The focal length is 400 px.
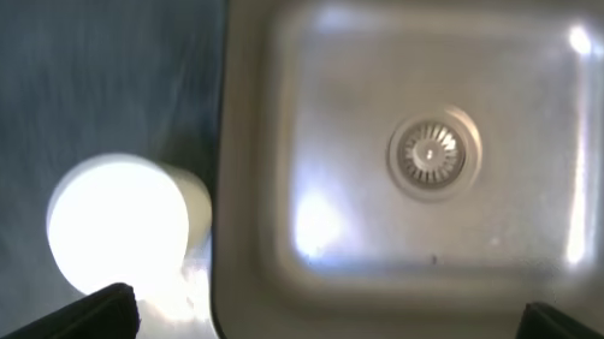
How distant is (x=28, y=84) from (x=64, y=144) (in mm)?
50

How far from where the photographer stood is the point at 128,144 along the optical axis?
0.977 ft

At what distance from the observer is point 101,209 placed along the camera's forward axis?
0.734ft

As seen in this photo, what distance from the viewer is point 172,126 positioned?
29.7 centimetres

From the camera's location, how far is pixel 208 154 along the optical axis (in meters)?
0.297

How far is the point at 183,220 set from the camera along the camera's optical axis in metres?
0.223

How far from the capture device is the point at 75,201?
0.224 m

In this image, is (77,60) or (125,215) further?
(77,60)

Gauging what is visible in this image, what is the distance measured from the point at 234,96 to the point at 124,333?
0.226 metres

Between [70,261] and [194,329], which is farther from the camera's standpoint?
[194,329]

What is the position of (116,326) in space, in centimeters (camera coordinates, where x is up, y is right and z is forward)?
(-3.5, -4.1, 9.0)

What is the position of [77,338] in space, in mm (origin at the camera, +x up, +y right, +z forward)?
(-32, -42, 76)

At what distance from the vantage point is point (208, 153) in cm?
29.7

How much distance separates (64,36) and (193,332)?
0.773 ft

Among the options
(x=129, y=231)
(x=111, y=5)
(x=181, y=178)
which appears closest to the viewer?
(x=129, y=231)

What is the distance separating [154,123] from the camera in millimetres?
297

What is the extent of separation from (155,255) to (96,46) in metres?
0.170
